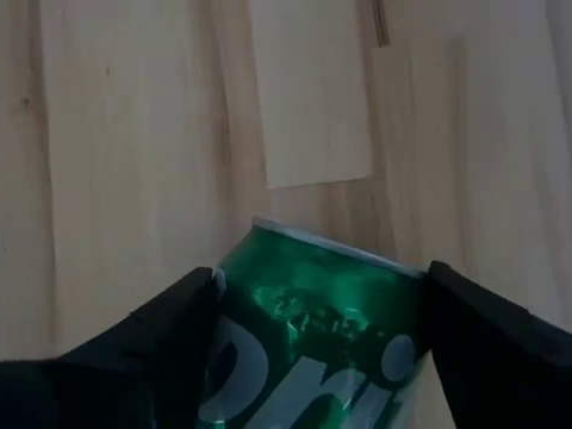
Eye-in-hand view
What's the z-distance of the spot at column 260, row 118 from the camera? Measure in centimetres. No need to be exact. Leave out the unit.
15
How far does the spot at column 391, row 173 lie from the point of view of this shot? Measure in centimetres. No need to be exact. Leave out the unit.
15
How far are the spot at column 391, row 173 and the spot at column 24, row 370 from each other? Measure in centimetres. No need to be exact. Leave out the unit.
13
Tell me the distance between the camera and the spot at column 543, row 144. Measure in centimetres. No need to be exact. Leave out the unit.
14
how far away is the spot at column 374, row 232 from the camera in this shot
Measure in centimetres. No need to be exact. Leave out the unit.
14
